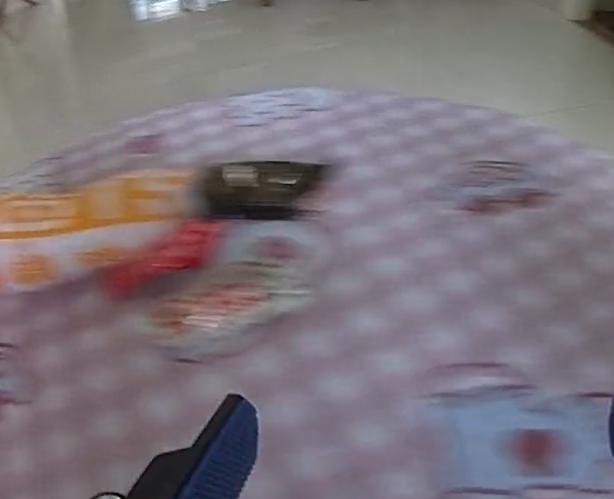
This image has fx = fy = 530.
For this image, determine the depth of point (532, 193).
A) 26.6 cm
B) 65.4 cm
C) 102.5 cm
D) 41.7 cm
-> A
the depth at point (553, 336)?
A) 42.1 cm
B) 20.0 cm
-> B
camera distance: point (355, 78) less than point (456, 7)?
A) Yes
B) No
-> A
